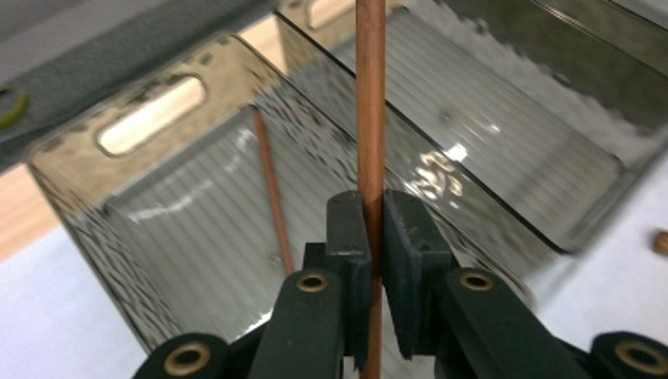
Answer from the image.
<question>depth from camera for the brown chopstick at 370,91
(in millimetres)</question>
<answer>88</answer>
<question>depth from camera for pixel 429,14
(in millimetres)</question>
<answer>373</answer>
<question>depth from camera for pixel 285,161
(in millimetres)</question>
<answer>307</answer>
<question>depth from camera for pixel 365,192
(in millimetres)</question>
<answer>91</answer>
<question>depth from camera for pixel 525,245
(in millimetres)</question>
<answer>210</answer>
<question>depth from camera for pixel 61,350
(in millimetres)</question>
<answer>246</answer>
